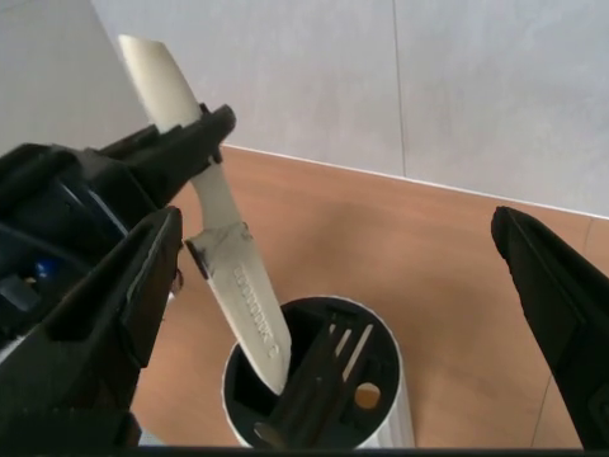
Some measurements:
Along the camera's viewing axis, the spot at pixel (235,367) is 32.9 cm out.
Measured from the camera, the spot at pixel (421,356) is 55.3 cm away.
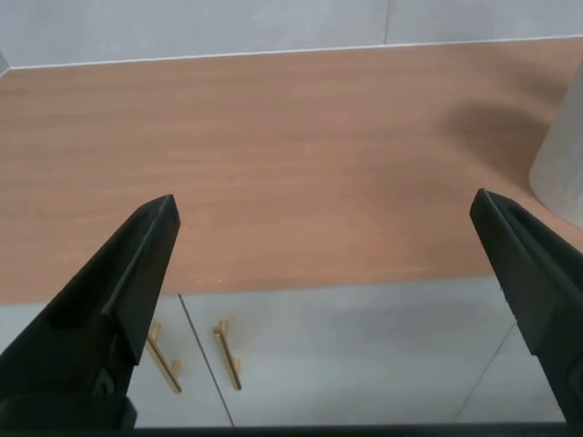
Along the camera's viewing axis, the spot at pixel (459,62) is 79.1 cm out.
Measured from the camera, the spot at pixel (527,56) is 80.2 cm away.
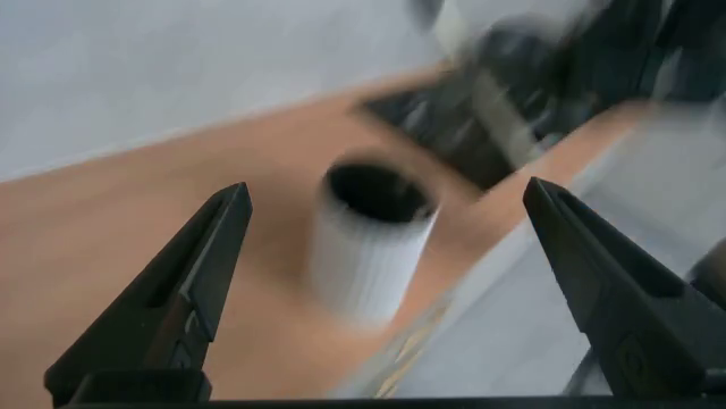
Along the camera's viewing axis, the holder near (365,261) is 41.5 cm out.
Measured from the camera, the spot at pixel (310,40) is 88.3 cm away.
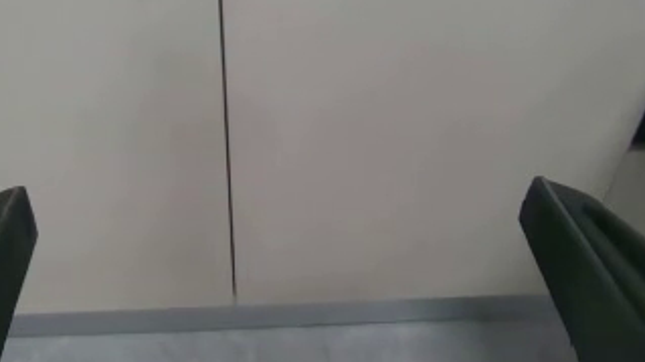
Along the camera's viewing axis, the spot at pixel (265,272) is 80.2 cm out.
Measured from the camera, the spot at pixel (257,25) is 58.9 cm away.
